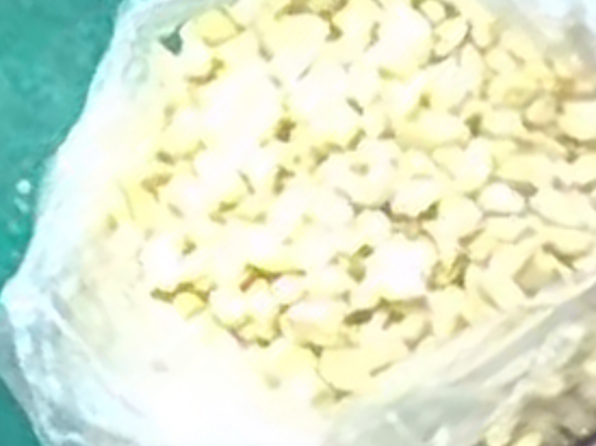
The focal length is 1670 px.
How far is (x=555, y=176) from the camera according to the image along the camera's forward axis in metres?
0.691

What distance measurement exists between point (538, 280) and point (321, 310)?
0.088 meters

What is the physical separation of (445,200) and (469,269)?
0.029 metres

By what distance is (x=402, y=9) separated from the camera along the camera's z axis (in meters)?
0.721

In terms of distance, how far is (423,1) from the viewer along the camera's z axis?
72.5 centimetres

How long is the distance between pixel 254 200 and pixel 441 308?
87mm

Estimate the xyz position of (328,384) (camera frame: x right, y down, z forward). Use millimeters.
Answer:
(11, 62, 642)

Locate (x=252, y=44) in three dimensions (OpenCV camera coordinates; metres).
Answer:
(-0.020, -0.079, 0.736)

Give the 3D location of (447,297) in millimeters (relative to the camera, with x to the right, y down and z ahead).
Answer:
(59, 29, 665)

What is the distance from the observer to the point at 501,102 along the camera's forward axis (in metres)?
0.695

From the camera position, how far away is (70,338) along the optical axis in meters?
0.606

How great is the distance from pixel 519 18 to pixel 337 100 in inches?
3.25

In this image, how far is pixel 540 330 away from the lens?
61.5 cm

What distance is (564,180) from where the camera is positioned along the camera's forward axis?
2.267 ft

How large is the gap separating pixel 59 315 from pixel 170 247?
0.076 meters

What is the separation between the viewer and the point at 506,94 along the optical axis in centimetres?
69.7

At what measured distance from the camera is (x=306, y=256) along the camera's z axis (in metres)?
0.661
